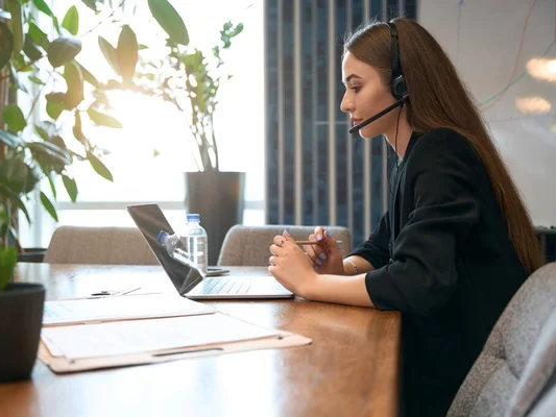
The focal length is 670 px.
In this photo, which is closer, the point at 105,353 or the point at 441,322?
the point at 105,353

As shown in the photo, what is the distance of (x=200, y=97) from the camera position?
3.18 m

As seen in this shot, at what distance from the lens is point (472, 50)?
3.22 meters

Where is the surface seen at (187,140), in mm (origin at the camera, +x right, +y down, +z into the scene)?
(-502, -378, 3691)

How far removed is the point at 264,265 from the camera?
7.04ft

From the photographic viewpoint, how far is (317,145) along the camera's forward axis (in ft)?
11.7

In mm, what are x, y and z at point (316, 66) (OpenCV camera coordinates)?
(204, -753, 3542)

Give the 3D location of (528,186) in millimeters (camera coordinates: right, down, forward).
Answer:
(1170, -105, 3141)

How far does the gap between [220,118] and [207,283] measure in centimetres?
240

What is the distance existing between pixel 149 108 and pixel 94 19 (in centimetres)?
63

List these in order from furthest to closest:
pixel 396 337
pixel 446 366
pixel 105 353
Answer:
pixel 446 366, pixel 396 337, pixel 105 353

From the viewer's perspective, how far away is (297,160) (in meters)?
3.59

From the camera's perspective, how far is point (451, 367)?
49.2 inches

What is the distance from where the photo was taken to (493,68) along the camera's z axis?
10.5 ft

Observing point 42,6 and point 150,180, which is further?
point 150,180

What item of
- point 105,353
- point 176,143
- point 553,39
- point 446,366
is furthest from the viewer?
point 176,143

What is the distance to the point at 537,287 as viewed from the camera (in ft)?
2.73

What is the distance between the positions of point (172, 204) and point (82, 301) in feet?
8.85

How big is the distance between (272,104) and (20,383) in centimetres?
300

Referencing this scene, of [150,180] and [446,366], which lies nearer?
[446,366]

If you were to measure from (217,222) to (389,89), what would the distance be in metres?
1.91

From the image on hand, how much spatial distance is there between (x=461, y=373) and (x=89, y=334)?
71cm

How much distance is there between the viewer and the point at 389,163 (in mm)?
1860
